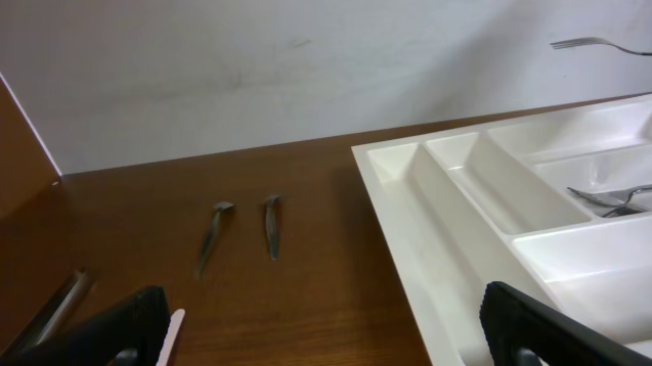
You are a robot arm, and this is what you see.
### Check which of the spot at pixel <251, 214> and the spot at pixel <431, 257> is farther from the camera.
the spot at pixel <251, 214>

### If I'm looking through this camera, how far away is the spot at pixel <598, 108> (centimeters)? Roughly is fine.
44 cm

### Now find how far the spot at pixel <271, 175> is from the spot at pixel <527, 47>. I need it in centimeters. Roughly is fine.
48 cm

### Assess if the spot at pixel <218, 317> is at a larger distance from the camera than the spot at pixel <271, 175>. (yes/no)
no

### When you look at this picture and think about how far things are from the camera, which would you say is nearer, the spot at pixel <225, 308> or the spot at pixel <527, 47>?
the spot at pixel <225, 308>

